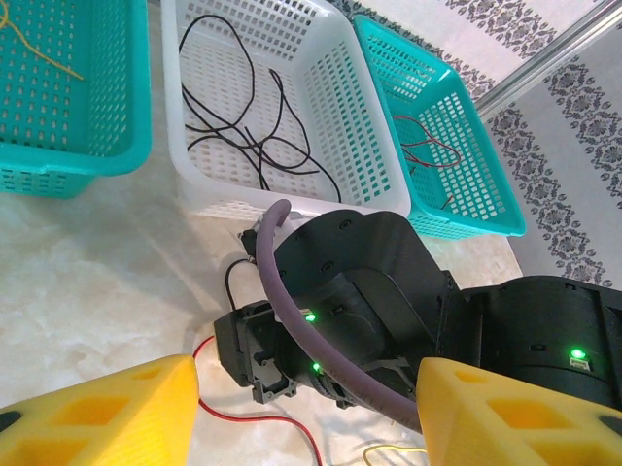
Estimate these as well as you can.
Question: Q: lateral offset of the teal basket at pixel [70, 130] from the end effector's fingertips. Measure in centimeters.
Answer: 21.9cm left

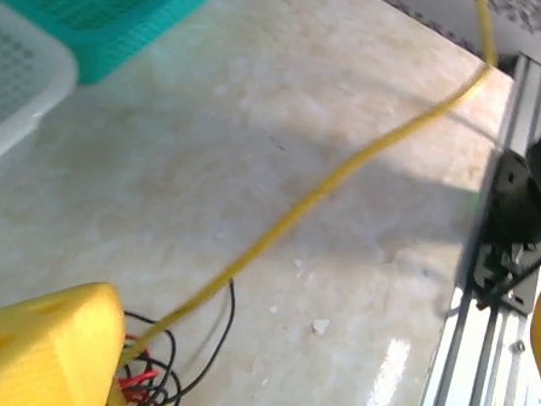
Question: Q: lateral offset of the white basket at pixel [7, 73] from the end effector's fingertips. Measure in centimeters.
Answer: 25.2cm left

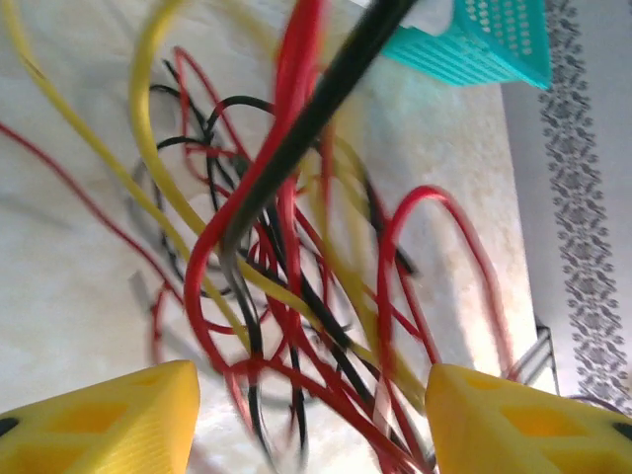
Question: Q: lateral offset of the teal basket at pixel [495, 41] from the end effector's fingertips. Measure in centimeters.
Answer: 15.2cm right

